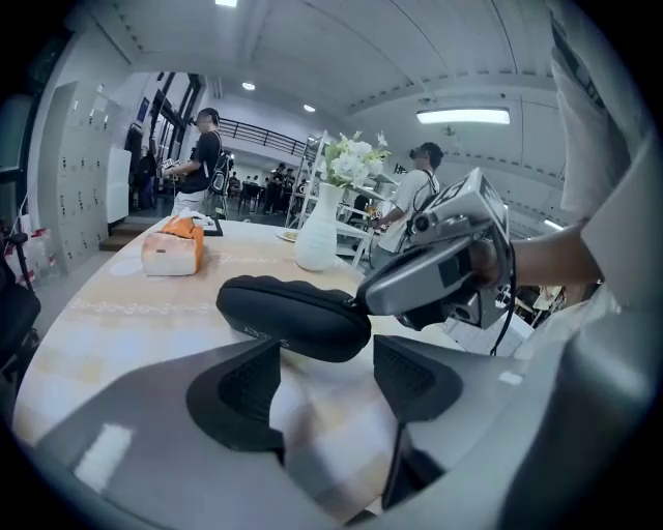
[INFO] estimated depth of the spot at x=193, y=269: 21 centimetres
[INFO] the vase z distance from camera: 34 centimetres
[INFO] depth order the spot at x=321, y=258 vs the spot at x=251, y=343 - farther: the spot at x=321, y=258
